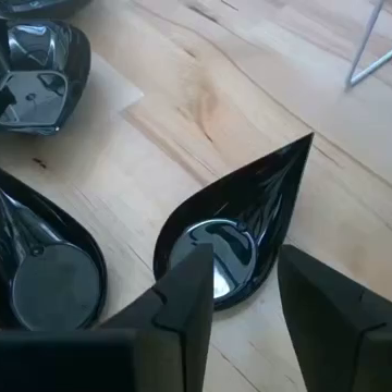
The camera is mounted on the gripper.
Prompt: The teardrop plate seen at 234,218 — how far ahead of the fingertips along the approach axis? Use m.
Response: Looks like 0.061 m.

